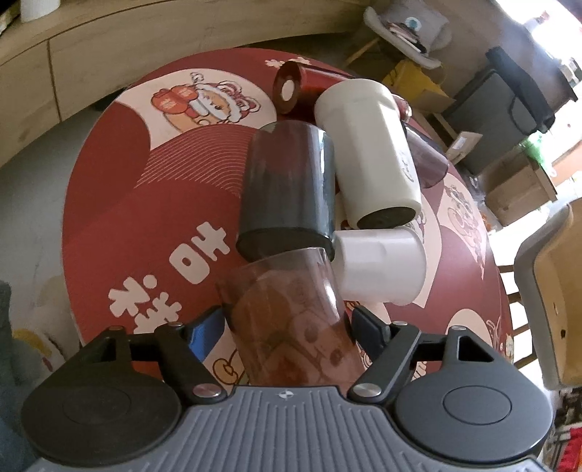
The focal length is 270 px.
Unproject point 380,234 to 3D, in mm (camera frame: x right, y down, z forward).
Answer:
(67, -9, 187)

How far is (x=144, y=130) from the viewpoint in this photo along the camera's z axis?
0.658 ft

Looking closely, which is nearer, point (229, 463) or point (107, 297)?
point (229, 463)

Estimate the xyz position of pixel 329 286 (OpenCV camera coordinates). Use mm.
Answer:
(20, 19, 128)

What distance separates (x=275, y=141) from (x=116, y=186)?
123mm

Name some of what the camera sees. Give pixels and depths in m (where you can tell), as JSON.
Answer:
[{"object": "red cup", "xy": [291, 85], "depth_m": 0.248}, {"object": "round red table", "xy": [108, 225], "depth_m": 0.160}, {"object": "clear brownish tumbler", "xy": [288, 319]}, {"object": "dark translucent cup", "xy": [426, 160], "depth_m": 0.271}, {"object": "tall cream cup", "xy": [370, 149], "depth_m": 0.205}, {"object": "small white cup", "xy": [382, 268], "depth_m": 0.176}]

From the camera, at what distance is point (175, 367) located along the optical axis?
0.07 metres

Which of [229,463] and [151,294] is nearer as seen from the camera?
[229,463]

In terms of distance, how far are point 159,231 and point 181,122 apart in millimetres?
115

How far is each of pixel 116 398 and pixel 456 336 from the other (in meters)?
0.11

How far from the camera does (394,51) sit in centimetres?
117.3

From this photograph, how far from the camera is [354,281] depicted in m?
0.17

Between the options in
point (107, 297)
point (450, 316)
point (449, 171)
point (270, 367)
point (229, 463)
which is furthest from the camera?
point (449, 171)

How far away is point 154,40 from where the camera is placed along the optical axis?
0.44 m

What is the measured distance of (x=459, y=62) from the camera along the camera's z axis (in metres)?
1.10

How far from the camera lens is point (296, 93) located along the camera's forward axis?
241mm

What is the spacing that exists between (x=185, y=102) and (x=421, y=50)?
1.38 meters

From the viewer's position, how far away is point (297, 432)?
0.05m
